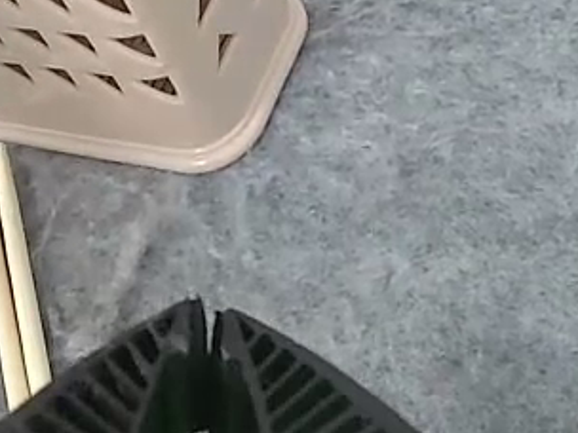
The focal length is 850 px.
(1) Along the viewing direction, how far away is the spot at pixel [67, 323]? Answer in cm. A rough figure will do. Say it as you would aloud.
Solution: Twenty-two centimetres
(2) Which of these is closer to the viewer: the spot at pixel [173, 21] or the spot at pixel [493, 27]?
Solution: The spot at pixel [173, 21]
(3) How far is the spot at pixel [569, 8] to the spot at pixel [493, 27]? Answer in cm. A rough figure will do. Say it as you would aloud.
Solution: Two centimetres
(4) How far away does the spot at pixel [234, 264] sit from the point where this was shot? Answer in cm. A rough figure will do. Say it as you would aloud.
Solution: Twenty-two centimetres
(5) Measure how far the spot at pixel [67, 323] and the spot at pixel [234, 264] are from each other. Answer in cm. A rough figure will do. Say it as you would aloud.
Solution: Five centimetres
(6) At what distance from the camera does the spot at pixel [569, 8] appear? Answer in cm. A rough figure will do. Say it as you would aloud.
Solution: Twenty-four centimetres
